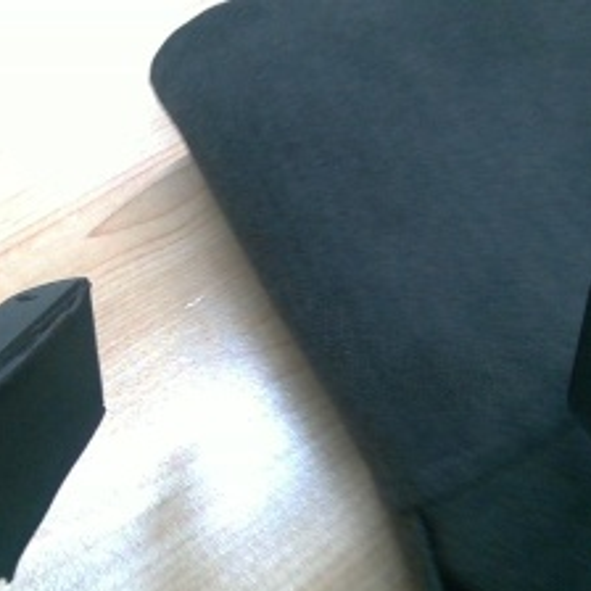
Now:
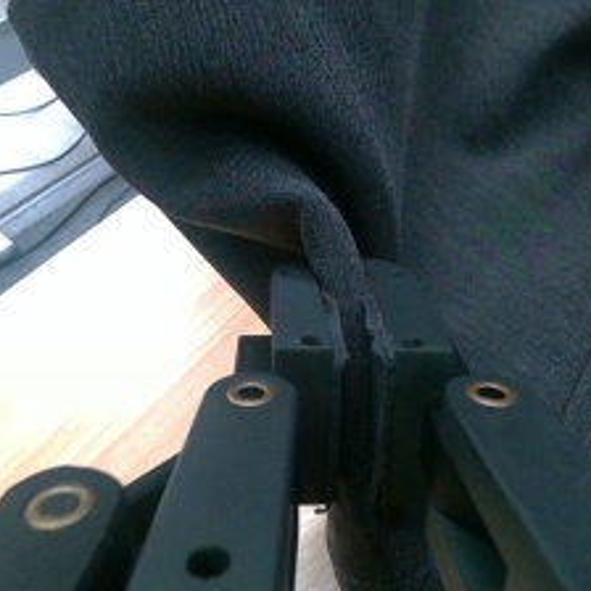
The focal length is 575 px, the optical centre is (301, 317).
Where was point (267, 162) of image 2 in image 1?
moved
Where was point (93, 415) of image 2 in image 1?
[40, 65]
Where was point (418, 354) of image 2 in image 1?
on the gripper
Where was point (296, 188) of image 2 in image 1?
moved
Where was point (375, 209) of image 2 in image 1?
moved
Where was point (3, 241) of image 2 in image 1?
out of view
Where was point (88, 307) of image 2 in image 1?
out of view
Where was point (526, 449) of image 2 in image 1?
on the gripper
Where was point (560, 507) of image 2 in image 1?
on the gripper
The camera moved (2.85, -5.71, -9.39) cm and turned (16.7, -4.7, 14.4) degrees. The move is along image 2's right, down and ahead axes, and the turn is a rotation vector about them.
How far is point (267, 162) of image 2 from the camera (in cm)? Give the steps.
In image 1: it moved, so can't triangulate
Depth by eye ≈ 10.8 cm
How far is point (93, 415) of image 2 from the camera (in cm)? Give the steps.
In image 1: (40, 65)
Lens distortion: small
Without the rotation = (40, 65) rotated by (-16.7, 4.7, -14.4) degrees = (80, 309)
Shift in y = 309 − 415 = -106 px
Pixels from centre = 309 − 317 = -8 px
Depth = (focal length × move down − pixels from centre × move ahead) ÷ shift = (575 × (-5.71) − (-8) × (-9.39)) ÷ (-106) = (-3283.25 − 75.12) ÷ (-106) = -3358.37 ÷ (-106) = 31.7 cm
